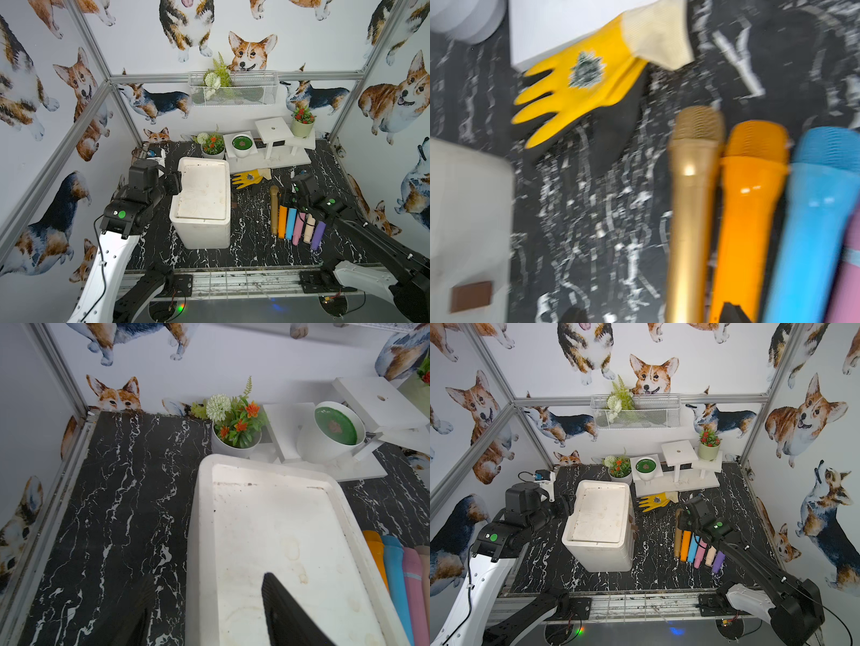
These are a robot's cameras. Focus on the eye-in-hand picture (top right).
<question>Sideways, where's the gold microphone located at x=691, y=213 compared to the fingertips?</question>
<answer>Best guess: 28 mm right.</answer>
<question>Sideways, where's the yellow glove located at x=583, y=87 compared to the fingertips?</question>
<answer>Best guess: 77 mm left.</answer>
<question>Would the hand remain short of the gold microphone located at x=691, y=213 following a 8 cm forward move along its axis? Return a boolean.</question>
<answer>True</answer>
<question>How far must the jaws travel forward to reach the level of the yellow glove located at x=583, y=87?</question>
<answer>Still 227 mm.</answer>
